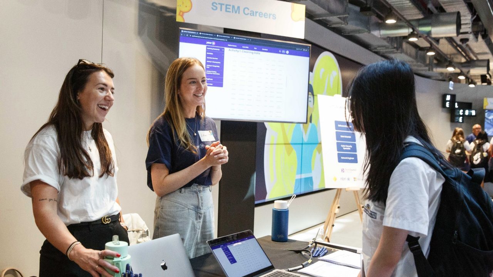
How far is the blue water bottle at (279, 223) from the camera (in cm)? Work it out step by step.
Edge pixels: (281, 200), (279, 242)
True size ≈ 21.2 cm
Size in pixels = sqrt((281 - 279)^2 + (242 - 200)^2) = 42 px
Focal length ≈ 400 px
Distance from the camera = focal length * true size / size in pixels = 400 * 21.2 / 42 = 201.9 cm
